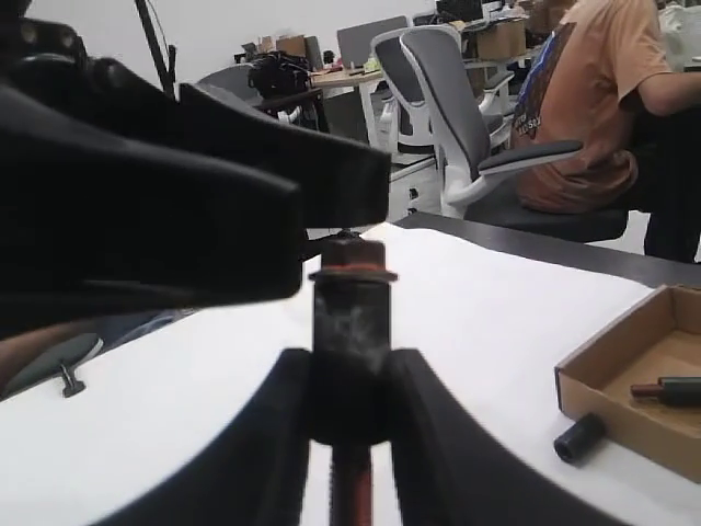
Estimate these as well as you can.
Q1. If you were aiming the camera, would you swing it left or right to put the box located at (502,41) dead centre?
A1. right

Q2. If you stood in front of the camera facing into its lens, which hand would be on the side of the box located at (502,41): right or left?
A2. left

